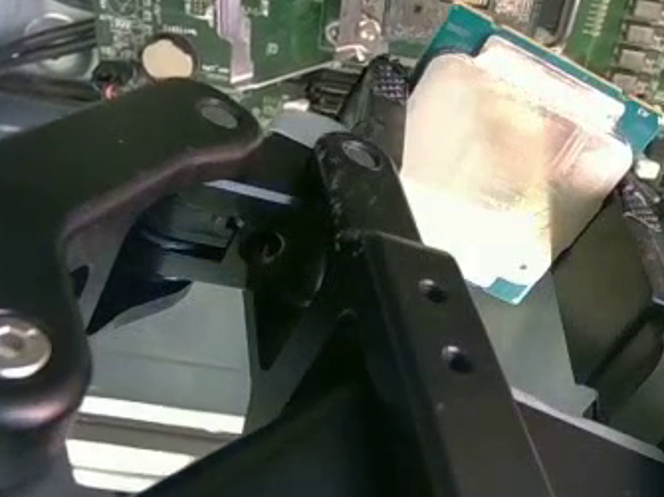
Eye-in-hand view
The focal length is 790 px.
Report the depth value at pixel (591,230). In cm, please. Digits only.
14.4

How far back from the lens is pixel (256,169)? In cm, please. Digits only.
10.8

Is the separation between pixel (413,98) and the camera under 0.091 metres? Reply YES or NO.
NO

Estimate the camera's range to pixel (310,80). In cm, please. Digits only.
31.7

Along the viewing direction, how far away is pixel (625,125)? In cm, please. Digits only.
13.4

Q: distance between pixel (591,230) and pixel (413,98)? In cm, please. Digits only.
4.3

